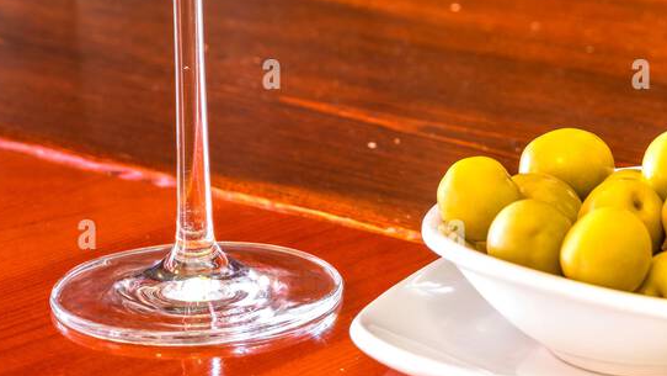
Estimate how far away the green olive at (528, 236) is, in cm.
53.5
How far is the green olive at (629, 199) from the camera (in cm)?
54.9
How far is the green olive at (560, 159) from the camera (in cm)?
58.0
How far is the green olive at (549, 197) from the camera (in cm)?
56.2
